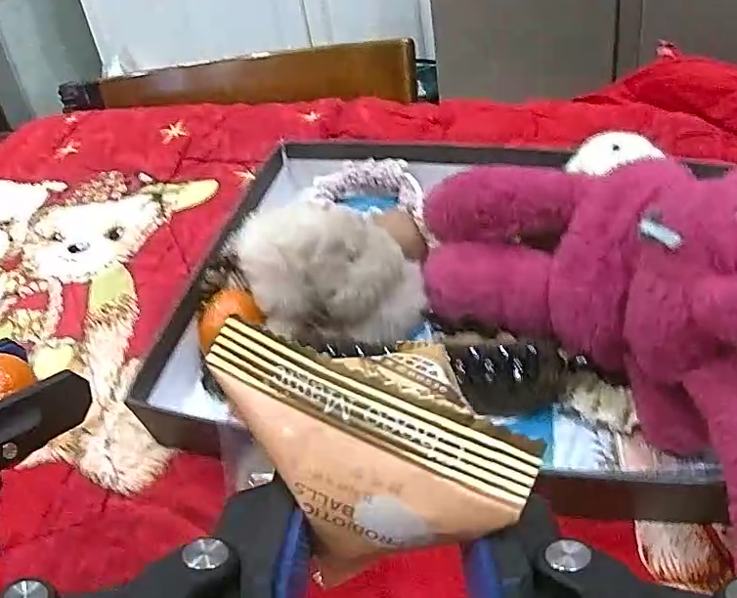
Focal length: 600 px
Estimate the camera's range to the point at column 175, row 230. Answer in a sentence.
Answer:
The distance between the lens and the point at column 175, row 230 is 40.3 cm.
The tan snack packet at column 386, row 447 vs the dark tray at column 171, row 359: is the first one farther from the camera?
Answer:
No.
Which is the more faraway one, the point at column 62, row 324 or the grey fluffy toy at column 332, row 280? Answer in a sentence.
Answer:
Of the pair the point at column 62, row 324 and the grey fluffy toy at column 332, row 280, the one farther out is the point at column 62, row 324.
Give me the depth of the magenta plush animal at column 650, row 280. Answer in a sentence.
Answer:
The magenta plush animal at column 650, row 280 lies at roughly 19.8 cm from the camera.
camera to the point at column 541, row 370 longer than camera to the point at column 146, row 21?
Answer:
No.
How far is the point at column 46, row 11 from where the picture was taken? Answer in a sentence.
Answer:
The scene depth at the point at column 46, row 11 is 181.4 cm.
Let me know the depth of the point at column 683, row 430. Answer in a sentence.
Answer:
Measured from the camera, the point at column 683, row 430 is 21.5 cm away.
